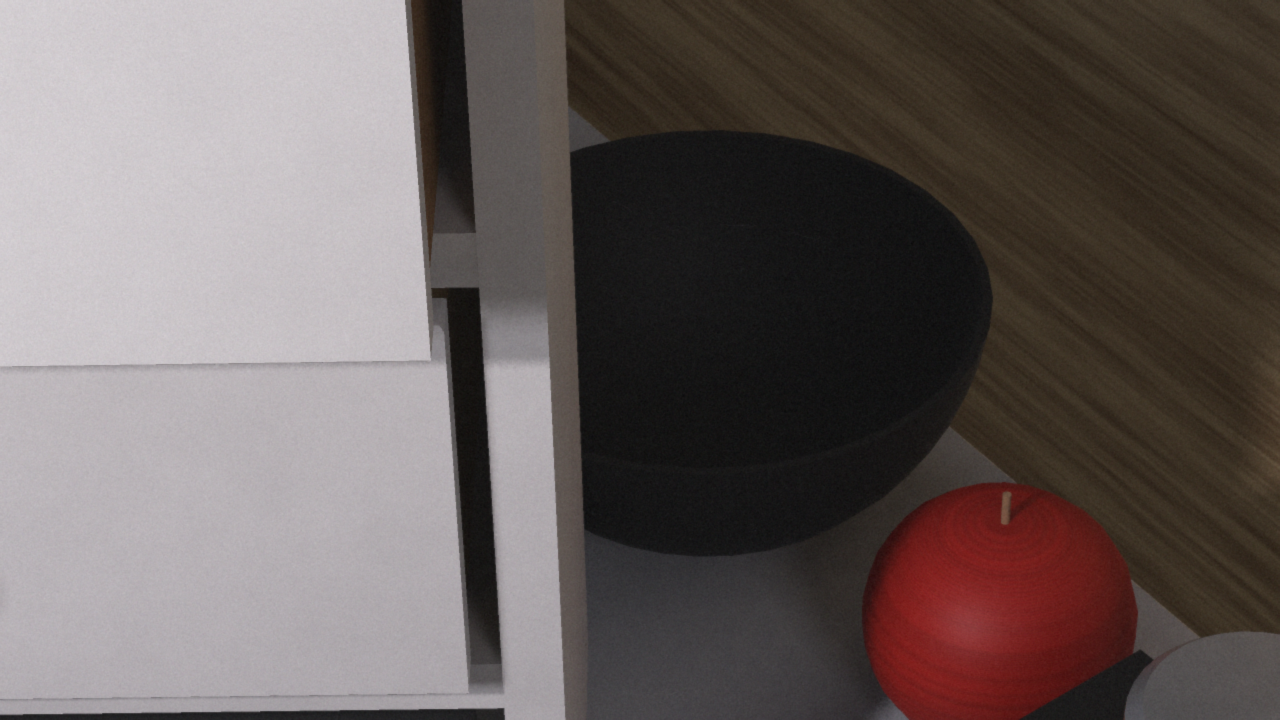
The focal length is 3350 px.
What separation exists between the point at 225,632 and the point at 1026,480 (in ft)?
2.076

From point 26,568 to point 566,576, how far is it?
0.460 feet

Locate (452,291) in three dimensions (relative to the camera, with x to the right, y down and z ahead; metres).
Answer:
(-0.044, -0.016, 0.786)

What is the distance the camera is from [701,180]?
3.649 feet

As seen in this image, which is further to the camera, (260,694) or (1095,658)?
(1095,658)

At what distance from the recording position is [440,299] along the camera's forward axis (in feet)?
2.410

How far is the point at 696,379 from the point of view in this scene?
3.641 ft

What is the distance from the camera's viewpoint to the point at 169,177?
65.9 centimetres

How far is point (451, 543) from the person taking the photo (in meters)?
0.765

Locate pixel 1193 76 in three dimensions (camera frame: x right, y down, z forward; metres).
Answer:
(0.193, -0.099, 1.168)

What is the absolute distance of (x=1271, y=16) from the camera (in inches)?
44.09

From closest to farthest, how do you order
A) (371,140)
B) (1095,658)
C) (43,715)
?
(371,140) < (43,715) < (1095,658)

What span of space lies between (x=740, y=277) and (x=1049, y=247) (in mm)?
208

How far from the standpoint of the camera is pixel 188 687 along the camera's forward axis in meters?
0.793

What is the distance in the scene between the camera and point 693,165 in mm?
1110

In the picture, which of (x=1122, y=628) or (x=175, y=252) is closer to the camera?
(x=175, y=252)

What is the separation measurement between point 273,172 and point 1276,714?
0.302m
